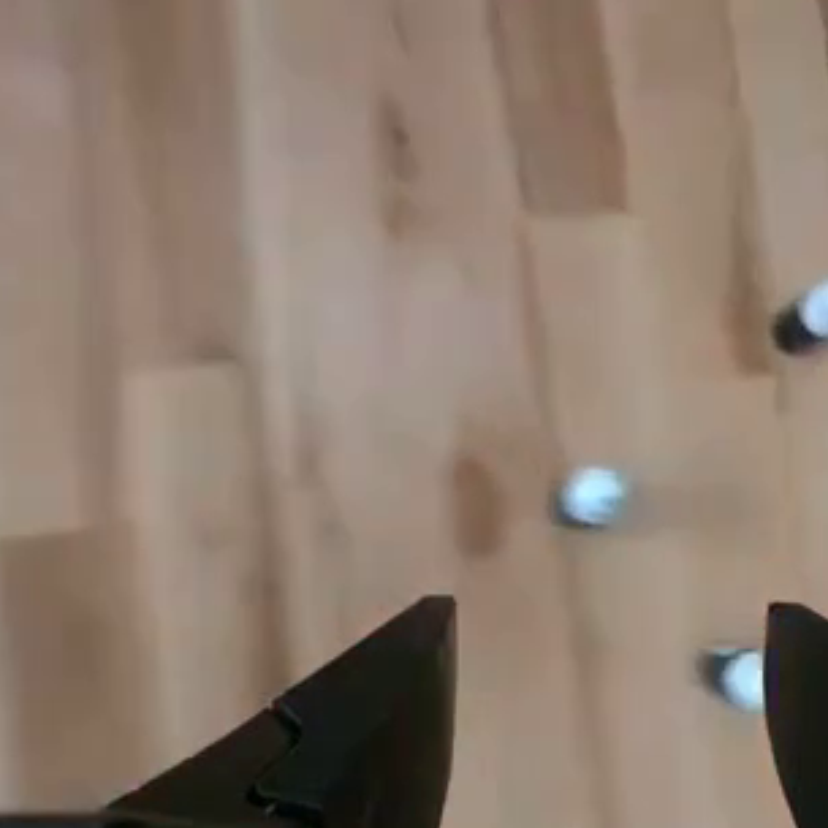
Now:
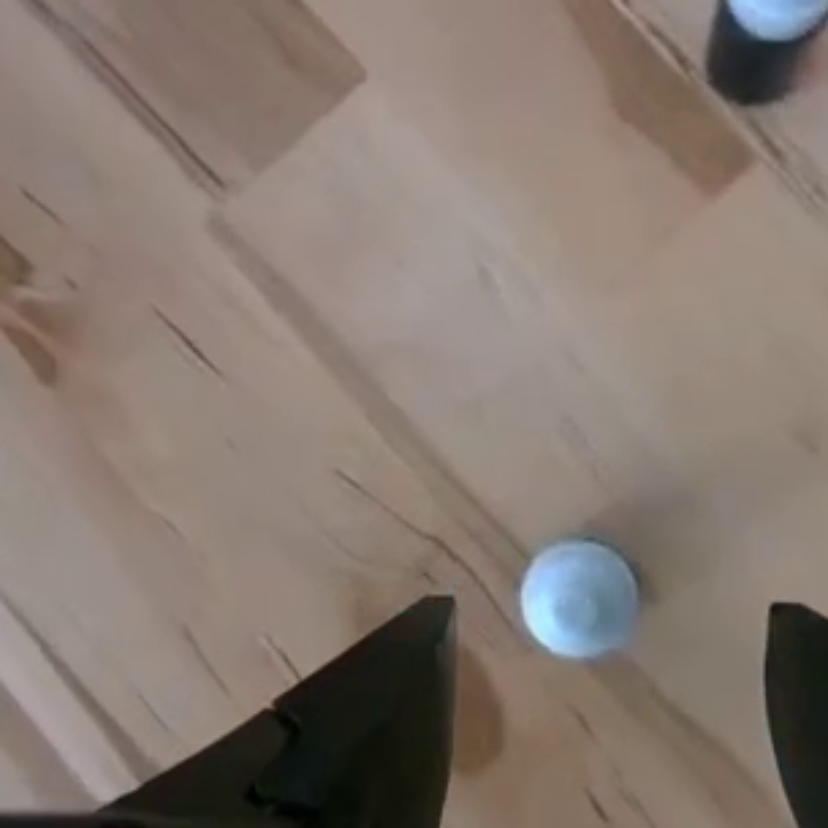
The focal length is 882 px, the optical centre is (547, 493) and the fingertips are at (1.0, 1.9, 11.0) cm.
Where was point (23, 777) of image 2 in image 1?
[238, 410]
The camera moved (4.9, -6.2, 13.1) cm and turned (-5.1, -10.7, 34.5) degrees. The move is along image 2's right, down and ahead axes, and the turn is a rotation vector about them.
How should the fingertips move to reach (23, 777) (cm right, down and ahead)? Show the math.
Match in image 1: (238, 410)
Lens distortion: small
Without the rotation = (238, 410) rotated by (5.1, 10.7, -34.5) degrees = (388, 476)
Parallax in x = 388 - 23 = 365 px
Pixels from centre = 388 - 547 = -159 px
Depth = (focal length * move right - pixels from centre * move ahead) / parallax = (882 * 4.9 - (-159) * 13.1) / 365 = (4321.8 - (-2082.9)) / 365 = 6404.7 / 365 = 17.5 cm
Right of the camera = (x - centre x) * depth / focal length = (23 - 547) * 17.5 / 882 = -10.4 cm
Down from the camera = (y - centre y) * depth / focal length = (777 - 493) * 17.5 / 882 = 5.6 cm
Offset = (right, down, depth) - fingertips = (-10.4, 5.6, 17.5) - (1.0, 1.9, 11.0) = (-11.4, 3.7, 6.5) cm
Would closing now pinch that exact spot? no
